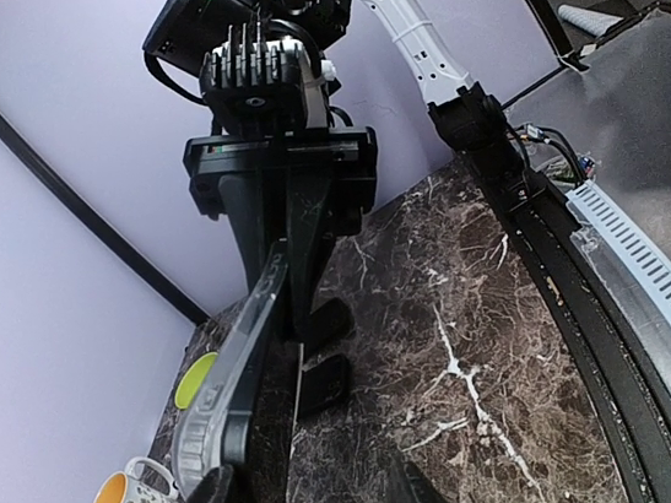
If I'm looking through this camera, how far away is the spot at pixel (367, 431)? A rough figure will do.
Around 418 millimetres
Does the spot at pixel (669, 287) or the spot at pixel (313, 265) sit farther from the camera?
The spot at pixel (669, 287)
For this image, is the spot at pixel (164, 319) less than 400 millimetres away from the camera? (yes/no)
No
